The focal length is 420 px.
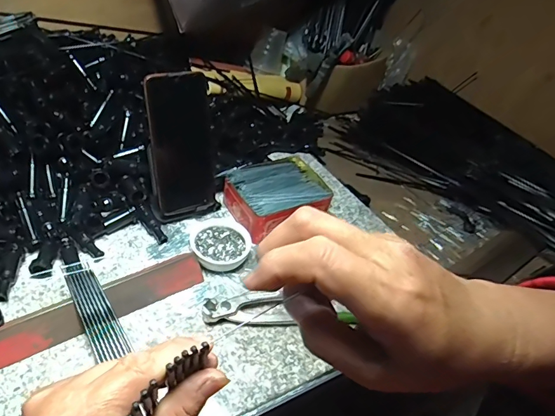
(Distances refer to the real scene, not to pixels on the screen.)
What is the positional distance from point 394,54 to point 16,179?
74.9 centimetres

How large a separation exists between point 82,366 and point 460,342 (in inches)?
13.26

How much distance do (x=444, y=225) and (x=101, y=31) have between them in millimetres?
616

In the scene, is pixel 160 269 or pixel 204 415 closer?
pixel 204 415

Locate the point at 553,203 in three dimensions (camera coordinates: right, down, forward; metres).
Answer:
(0.395, -0.002, 0.678)

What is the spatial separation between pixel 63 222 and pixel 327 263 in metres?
0.43

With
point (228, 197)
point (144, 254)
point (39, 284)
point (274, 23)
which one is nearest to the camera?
point (39, 284)

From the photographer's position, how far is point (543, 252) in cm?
66.8

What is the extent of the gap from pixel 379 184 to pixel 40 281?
54.0 centimetres

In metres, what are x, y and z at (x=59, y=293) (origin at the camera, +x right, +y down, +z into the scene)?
(-0.244, 0.096, 0.434)

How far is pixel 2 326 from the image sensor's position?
1.210ft

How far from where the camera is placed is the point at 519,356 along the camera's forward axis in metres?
0.22

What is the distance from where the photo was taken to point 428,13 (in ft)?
2.82

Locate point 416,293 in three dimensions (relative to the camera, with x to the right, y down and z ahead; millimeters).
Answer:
(58, 37, 185)

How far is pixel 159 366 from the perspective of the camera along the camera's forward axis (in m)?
0.18

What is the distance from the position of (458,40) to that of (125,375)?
2.765ft

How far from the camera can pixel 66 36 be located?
23.47 inches

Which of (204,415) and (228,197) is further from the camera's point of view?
(228,197)

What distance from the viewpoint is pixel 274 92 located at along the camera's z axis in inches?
31.72

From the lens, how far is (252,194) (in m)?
0.56

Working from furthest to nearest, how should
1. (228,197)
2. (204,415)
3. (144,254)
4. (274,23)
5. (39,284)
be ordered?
(274,23)
(228,197)
(144,254)
(39,284)
(204,415)

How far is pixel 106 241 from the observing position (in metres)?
0.51

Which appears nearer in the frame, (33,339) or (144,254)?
(33,339)
